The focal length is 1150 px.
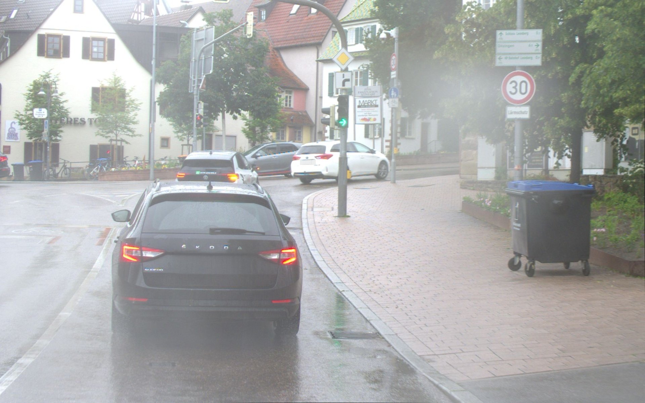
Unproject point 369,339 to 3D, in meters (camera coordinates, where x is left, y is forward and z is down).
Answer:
(-0.47, 11.16, 1.37)

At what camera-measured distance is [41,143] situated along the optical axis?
214 ft

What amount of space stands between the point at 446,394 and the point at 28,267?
1000cm

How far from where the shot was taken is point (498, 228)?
24.1 m

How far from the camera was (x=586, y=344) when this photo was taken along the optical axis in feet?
33.7

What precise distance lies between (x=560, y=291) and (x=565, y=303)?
3.61ft

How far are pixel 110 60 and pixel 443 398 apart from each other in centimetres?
6039

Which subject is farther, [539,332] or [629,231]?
[629,231]

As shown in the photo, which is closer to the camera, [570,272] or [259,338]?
[259,338]

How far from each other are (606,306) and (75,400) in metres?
6.78

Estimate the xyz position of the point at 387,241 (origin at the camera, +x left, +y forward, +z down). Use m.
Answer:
(-1.30, 22.31, 0.86)

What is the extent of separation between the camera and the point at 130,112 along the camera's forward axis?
62997 millimetres

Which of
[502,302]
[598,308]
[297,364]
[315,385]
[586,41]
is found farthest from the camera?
[586,41]

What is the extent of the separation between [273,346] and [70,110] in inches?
2184

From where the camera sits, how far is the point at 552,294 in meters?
14.1

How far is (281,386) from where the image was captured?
9.66 meters

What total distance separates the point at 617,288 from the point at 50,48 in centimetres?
5532

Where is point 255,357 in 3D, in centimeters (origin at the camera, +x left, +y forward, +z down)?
(55, 986, 136)

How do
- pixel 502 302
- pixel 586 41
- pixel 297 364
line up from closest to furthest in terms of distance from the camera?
pixel 297 364
pixel 502 302
pixel 586 41

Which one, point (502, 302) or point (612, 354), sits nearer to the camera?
point (612, 354)

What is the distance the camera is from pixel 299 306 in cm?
990

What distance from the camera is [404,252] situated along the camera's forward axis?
66.9 feet

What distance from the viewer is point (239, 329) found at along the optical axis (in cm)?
991
